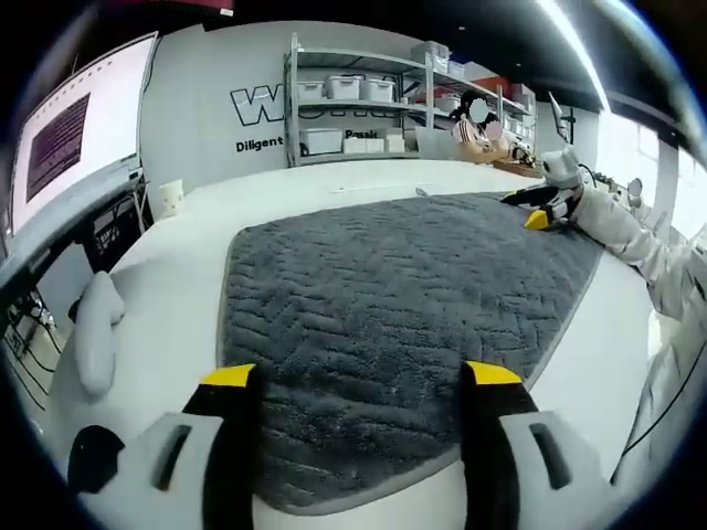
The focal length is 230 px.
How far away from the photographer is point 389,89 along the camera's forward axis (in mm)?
1892

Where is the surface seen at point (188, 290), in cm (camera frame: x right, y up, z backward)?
(-16.7, -2.6, -18.4)

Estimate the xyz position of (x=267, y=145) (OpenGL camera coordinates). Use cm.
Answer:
(-100.7, 133.1, -222.1)

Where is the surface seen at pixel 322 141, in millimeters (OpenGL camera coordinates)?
(-368, 1245, -2120)

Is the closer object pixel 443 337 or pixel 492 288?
pixel 443 337

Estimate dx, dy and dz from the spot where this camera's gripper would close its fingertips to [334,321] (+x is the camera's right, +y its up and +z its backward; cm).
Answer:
(-1.4, 1.2, -2.9)

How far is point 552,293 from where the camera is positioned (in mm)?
164

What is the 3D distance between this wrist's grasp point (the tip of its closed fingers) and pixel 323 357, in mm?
18

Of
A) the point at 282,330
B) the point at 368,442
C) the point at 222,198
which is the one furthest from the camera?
the point at 222,198

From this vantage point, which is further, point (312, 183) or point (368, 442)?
point (312, 183)

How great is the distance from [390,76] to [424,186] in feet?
9.61

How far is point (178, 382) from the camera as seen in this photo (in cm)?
10.1

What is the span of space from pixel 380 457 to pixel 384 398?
0.03m

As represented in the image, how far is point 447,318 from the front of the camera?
0.496 ft

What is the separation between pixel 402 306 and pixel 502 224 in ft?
0.85

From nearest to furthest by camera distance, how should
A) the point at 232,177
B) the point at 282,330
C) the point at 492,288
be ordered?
the point at 282,330 < the point at 492,288 < the point at 232,177

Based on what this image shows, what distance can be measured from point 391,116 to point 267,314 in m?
3.22

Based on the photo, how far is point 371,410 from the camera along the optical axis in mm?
98

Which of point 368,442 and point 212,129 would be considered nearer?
point 368,442

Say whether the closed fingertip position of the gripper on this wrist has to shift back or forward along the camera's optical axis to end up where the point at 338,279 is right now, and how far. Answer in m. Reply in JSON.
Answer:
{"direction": "forward", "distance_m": 0.071}

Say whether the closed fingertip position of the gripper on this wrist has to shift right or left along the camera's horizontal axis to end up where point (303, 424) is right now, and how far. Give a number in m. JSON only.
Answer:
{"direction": "left", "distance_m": 0.024}

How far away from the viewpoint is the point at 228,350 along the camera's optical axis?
0.419 feet

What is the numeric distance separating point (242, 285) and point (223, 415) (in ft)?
0.47

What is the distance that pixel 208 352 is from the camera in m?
0.13

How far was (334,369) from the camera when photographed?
0.394 feet

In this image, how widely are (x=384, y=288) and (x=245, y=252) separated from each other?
0.16 meters

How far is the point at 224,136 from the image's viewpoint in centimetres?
194.5
